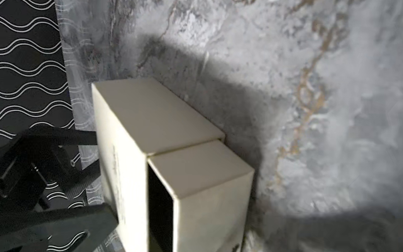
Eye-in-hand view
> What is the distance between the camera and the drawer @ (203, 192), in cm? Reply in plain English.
The estimated depth of the drawer @ (203, 192) from the camera is 8.2cm.
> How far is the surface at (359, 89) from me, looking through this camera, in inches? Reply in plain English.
The range from the camera to the surface at (359, 89) is 2.3in.
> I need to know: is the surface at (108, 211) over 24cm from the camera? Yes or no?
no
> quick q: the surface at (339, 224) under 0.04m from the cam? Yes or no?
no
